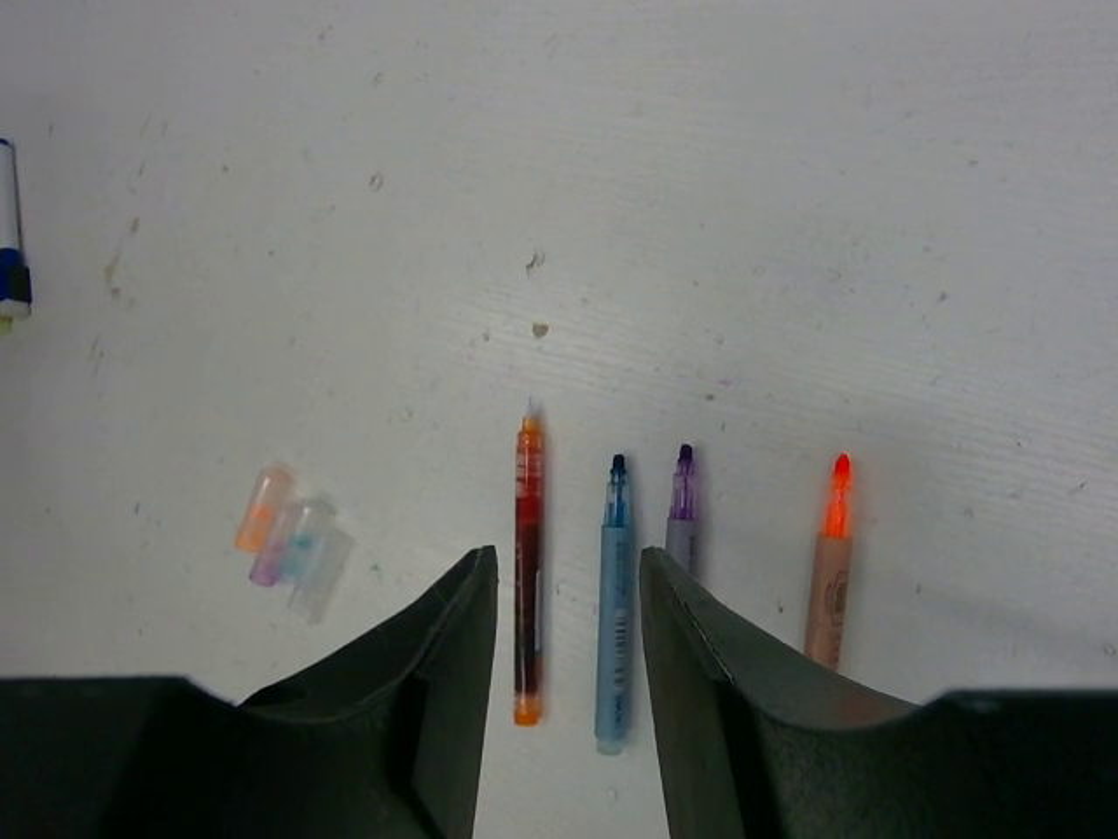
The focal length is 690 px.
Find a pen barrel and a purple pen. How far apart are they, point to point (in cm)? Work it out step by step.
Pen barrel: at (615, 586), depth ≈ 24.1 cm
Purple pen: at (685, 523), depth ≈ 23.2 cm
Offset across the image ≈ 3.3 cm
Depth offset = 24.1 − 23.2 = 0.9 cm
Distance = √(offset across the image² + depth offset²) = √(3.3² + 0.9²) = 3.4 cm
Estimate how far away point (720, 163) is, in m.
0.239
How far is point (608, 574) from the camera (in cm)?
24.2
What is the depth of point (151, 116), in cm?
36.2
